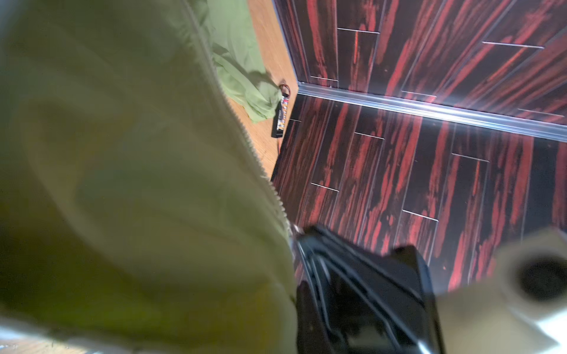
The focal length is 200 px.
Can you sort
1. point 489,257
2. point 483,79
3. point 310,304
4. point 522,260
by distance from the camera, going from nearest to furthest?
point 310,304 < point 522,260 < point 483,79 < point 489,257

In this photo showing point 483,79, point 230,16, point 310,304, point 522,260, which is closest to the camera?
point 310,304

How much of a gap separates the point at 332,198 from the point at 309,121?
0.313 meters

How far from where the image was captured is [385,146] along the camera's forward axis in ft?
2.451

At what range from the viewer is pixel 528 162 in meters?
0.642

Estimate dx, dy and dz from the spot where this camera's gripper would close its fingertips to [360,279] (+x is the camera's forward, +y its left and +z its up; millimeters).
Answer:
(18, -39, -1)

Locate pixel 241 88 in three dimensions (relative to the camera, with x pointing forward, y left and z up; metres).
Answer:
(0.400, 0.103, 0.175)

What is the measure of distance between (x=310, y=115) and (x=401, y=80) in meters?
0.339

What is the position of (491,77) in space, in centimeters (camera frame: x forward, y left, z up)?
(52.9, -52.8, 25.8)

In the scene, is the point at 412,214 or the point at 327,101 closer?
the point at 412,214

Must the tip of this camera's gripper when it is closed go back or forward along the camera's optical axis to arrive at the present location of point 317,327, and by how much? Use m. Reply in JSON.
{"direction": "back", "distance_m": 0.026}

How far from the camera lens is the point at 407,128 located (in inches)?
29.27

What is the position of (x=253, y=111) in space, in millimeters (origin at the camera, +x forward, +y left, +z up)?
(459, 90, 149)

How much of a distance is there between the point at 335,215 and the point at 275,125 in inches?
14.69

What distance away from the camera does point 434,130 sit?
0.721 metres

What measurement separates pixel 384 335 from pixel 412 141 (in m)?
0.761

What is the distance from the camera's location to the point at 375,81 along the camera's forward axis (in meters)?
0.691

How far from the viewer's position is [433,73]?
579 millimetres

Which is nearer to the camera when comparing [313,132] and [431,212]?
[431,212]

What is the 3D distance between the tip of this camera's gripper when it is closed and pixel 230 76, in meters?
0.386

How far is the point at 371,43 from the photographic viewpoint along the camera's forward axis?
1.787ft

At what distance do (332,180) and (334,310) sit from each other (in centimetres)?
65.3

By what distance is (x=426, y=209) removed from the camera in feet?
2.234

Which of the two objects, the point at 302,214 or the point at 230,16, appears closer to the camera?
the point at 230,16

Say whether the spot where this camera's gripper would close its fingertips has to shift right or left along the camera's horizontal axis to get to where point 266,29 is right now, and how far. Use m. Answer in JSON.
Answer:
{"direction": "left", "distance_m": 0.066}

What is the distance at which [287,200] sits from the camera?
79.0cm

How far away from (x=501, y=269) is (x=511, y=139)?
33.24 inches
